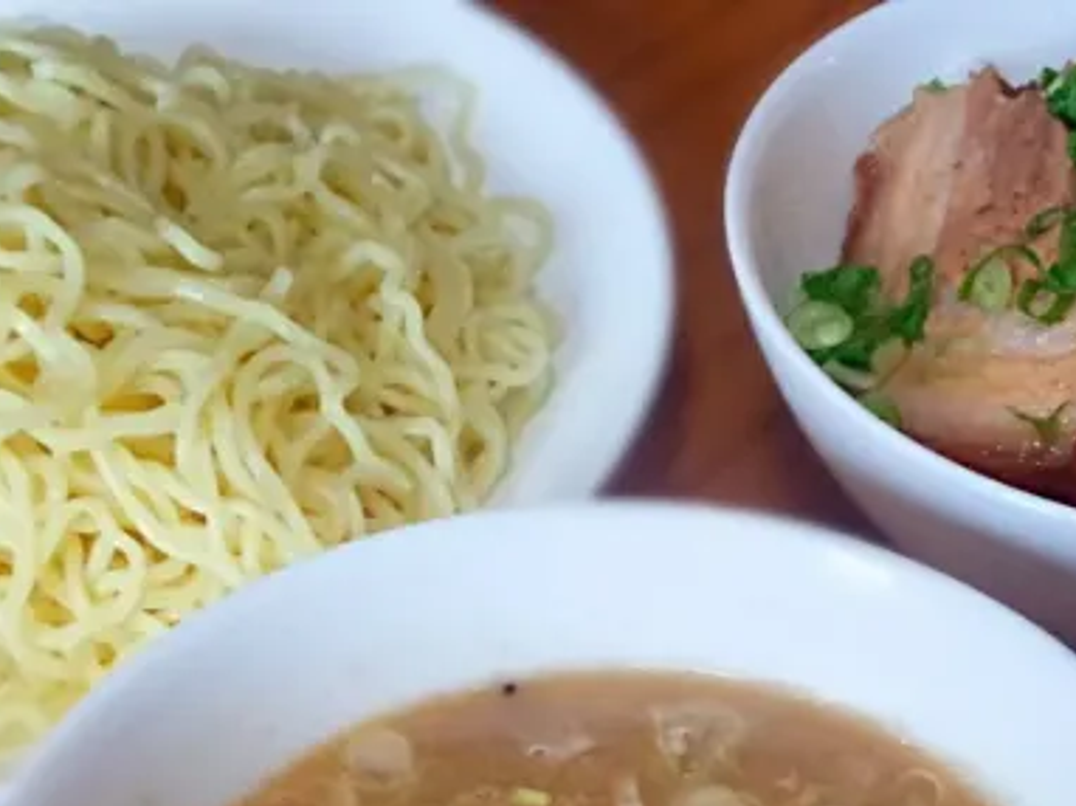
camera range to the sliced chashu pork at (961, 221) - 17 inches
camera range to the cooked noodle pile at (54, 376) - 19 inches
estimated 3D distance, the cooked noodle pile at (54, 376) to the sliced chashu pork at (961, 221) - 6 inches
